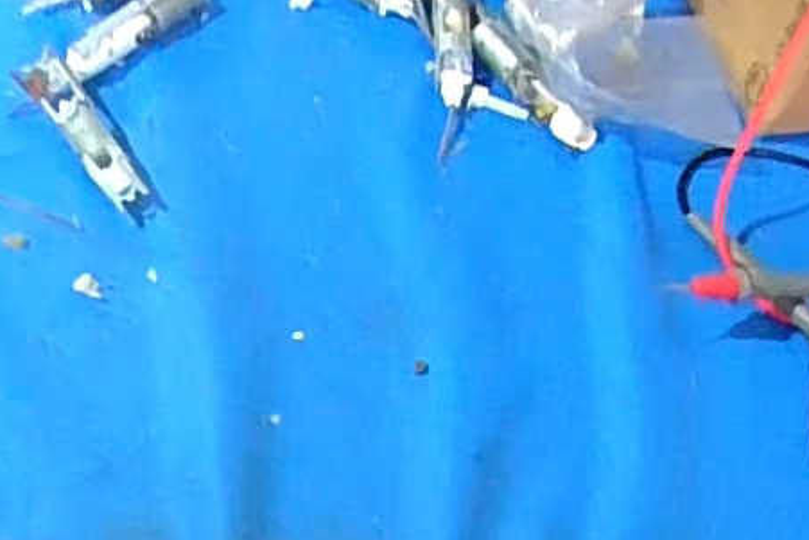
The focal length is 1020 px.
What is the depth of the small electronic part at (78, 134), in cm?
48.2
